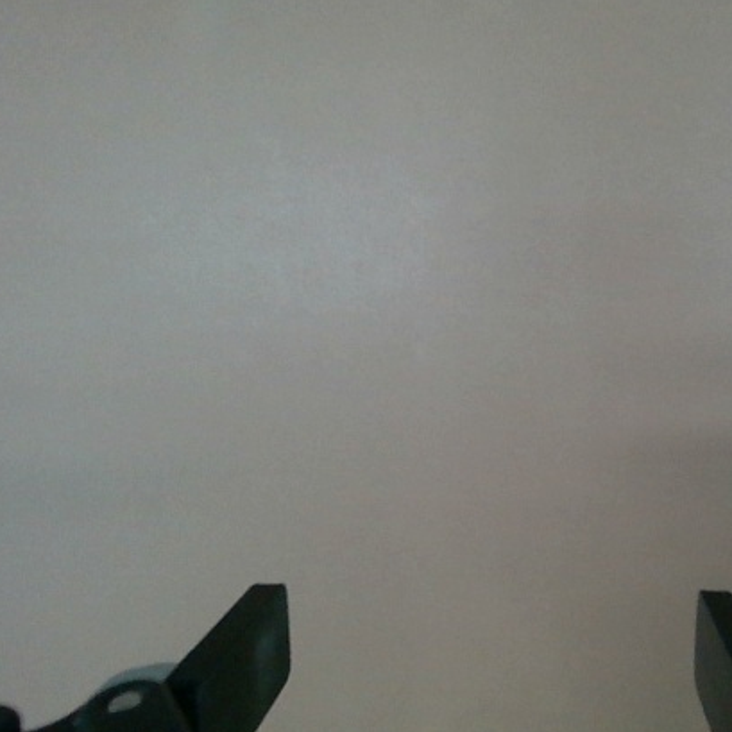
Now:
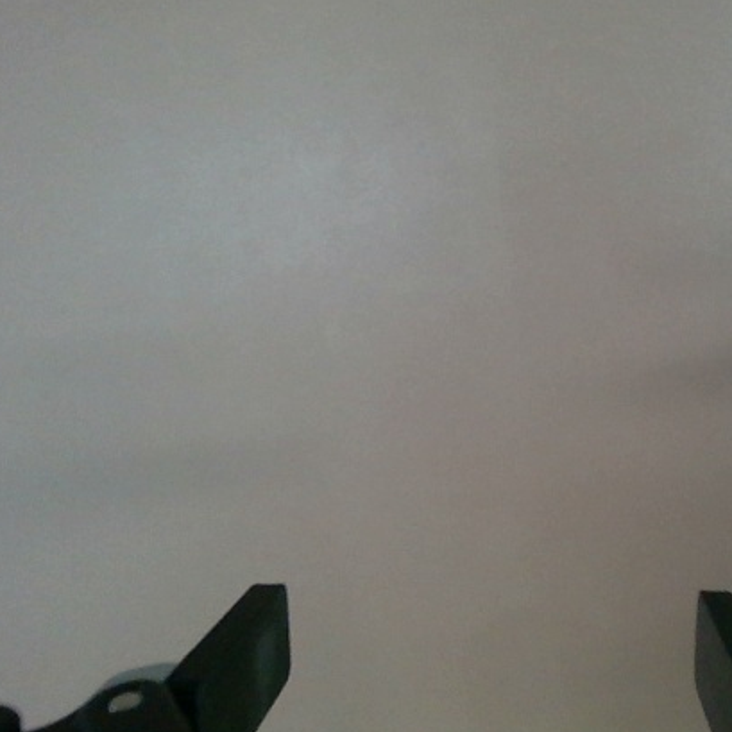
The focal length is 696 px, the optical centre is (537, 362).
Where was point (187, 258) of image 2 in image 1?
[302, 274]
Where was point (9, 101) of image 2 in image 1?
[172, 127]
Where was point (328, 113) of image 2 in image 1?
[443, 163]
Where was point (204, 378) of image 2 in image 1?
[301, 381]
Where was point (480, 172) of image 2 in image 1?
[568, 226]
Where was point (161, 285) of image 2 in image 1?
[276, 295]
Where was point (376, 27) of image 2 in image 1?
[494, 97]
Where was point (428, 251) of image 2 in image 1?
[515, 288]
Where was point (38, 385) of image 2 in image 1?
[151, 373]
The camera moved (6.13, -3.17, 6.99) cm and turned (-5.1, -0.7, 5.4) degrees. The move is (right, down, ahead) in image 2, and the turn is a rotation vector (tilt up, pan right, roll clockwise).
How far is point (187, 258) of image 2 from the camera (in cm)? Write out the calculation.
Match in image 1: (302, 274)
Lens distortion: small
Without the rotation = (302, 274) rotated by (5.1, 0.7, -5.4) degrees = (298, 233)
Disparity in x = 298 − 187 = 111 px
Pixels from centre = 298 − 537 = -239 px
Depth = (focal length × move right − pixels from centre × move ahead) / disparity = (696 × 6.13 − (-239) × 6.99) / 111 = (4266.48 − (-1670.61)) / 111 = 5937.09 / 111 = 53.5 cm
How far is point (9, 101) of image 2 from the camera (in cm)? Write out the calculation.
Match in image 1: (172, 127)
Lens distortion: small
Without the rotation = (172, 127) rotated by (5.1, 0.7, -5.4) degrees = (147, 94)
Disparity in x = 147 − 9 = 138 px
Pixels from centre = 147 − 537 = -390 px
Depth = (focal length × move right − pixels from centre × move ahead) / disparity = (696 × 6.13 − (-390) × 6.99) / 138 = (4266.48 − (-2726.1)) / 138 = 6992.58 / 138 = 50.7 cm
